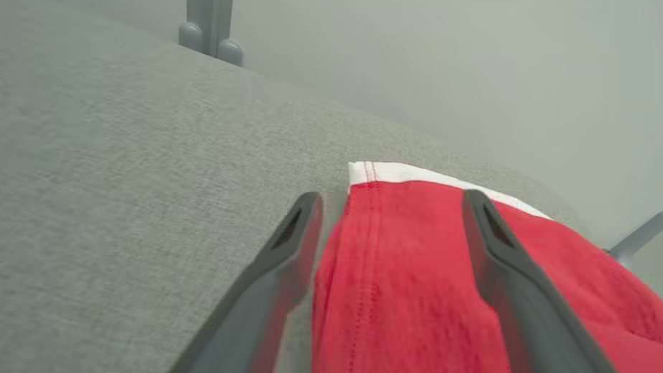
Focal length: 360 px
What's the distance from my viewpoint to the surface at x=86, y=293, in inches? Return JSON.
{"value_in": 6.4}

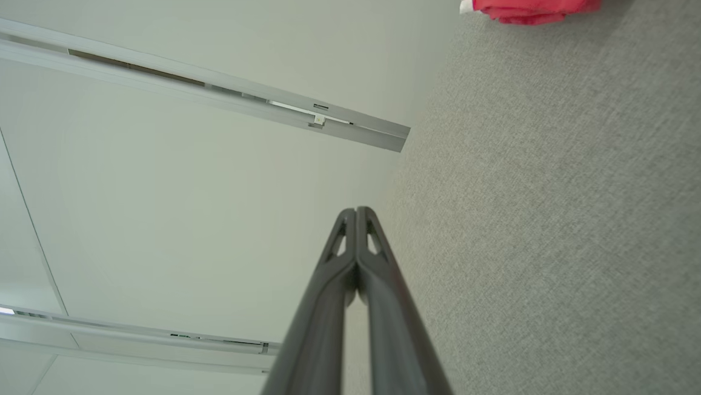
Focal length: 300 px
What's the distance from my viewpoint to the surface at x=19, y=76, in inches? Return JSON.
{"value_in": 24.6}

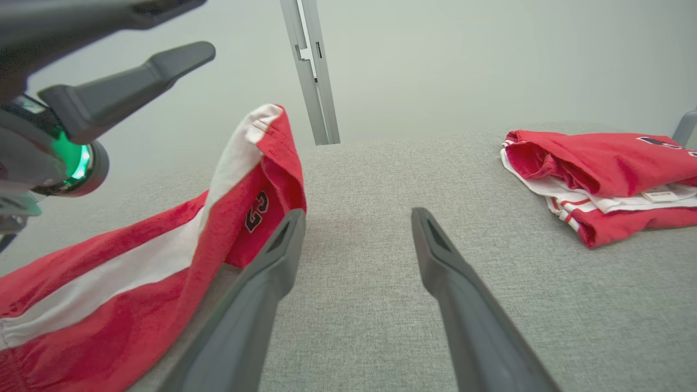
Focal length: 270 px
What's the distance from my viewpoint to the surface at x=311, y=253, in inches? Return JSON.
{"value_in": 9.6}

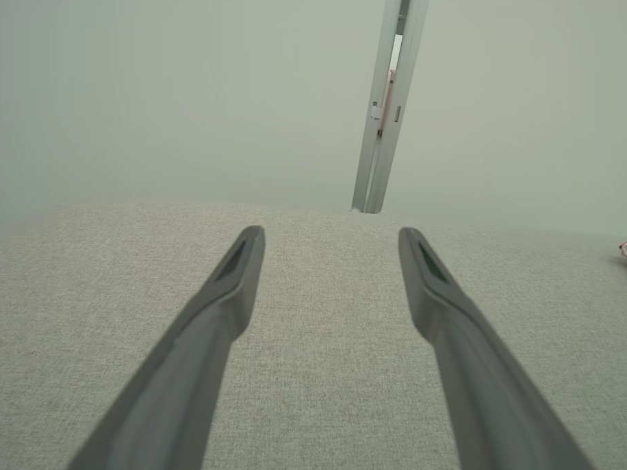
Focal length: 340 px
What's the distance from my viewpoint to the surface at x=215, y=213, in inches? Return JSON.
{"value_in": 18.1}

